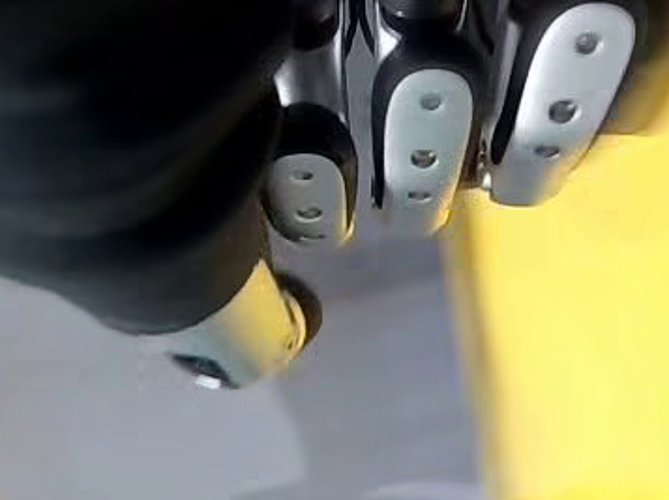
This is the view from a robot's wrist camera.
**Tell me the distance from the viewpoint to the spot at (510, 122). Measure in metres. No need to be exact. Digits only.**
0.10

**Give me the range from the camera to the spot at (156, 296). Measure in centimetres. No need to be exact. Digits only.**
9

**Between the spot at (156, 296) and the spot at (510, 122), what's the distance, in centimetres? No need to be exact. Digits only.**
7

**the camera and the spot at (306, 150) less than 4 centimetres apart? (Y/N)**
N.

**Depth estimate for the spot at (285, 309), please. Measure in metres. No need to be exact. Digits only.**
0.13

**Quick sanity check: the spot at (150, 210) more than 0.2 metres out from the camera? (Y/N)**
N.

